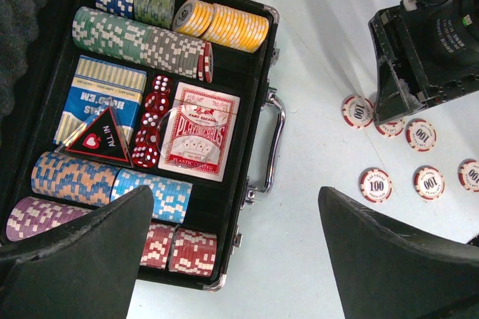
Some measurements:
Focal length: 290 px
Which side of the fingers is the red-and-white chip located at (472, 170) on, and how far over?
[A] right: 303 mm
[B] left: 303 mm
A
Robot, how far forward along the approach axis is the red-and-white chip located at (472, 170) from your fingertips?
[A] 219 mm
[B] 137 mm
B
